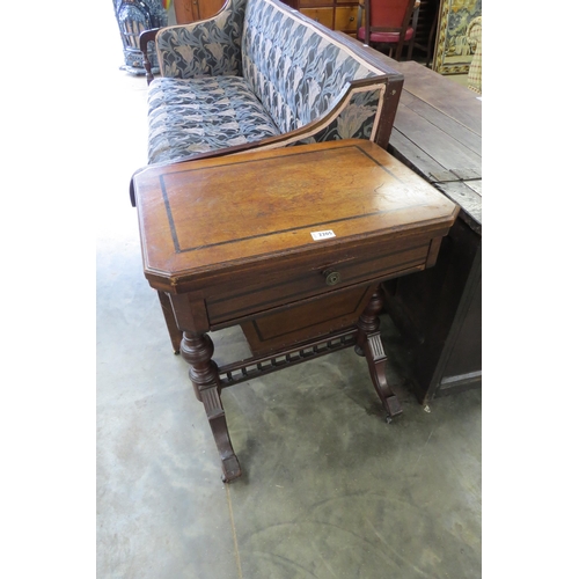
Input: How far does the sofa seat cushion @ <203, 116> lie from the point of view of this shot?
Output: That's 217.6 centimetres.
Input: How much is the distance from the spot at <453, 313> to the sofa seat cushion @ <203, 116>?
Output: approx 135.3 centimetres
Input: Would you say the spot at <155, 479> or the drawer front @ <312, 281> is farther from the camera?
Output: The spot at <155, 479> is further.
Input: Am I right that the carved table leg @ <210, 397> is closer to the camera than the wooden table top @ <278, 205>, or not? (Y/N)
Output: N
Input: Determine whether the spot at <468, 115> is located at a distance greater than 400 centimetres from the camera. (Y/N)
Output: N
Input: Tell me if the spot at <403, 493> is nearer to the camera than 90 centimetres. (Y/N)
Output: N
